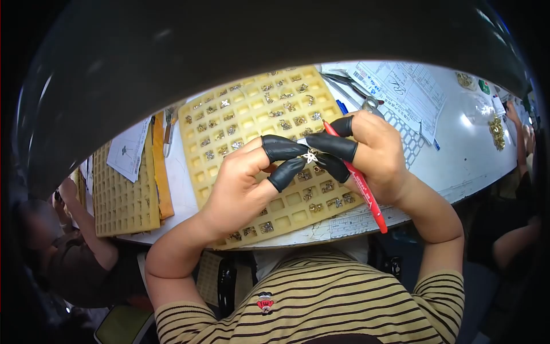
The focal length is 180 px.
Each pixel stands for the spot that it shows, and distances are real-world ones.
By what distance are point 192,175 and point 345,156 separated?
0.224 m

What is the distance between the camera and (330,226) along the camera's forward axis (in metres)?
0.245

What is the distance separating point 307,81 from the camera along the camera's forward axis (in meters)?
0.265

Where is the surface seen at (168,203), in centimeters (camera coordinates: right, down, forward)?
(-18.5, 5.2, 25.5)

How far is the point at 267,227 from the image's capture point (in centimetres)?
24.4

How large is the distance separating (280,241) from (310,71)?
28.3 centimetres

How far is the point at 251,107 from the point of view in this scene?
266 millimetres

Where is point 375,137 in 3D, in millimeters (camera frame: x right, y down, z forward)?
(83, -31, 132)

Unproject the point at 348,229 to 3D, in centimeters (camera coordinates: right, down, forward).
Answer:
(10.7, 8.6, 24.1)

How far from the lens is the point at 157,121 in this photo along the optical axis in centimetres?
26.7

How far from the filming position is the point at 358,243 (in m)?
0.474

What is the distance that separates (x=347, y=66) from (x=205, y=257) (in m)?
0.756

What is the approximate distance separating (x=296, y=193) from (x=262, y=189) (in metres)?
0.095

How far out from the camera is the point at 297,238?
248 millimetres

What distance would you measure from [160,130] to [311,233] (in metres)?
0.325

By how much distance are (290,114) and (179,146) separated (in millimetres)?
204

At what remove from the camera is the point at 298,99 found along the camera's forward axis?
25.6 cm

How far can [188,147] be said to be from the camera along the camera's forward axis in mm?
264
